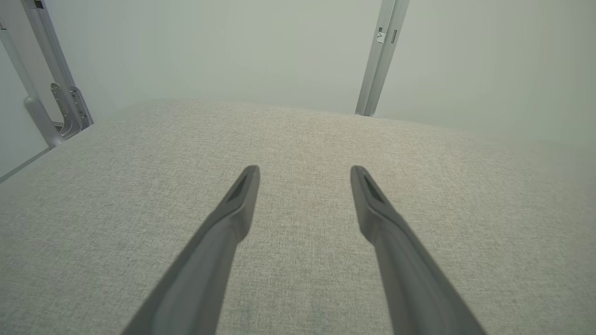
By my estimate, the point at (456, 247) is 204 mm from the camera.
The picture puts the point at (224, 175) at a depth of 254 mm.
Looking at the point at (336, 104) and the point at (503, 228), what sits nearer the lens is the point at (503, 228).
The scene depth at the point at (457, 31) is 622 mm.
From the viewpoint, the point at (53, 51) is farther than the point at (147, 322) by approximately 626 mm.
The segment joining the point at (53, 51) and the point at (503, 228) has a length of 1171 mm.
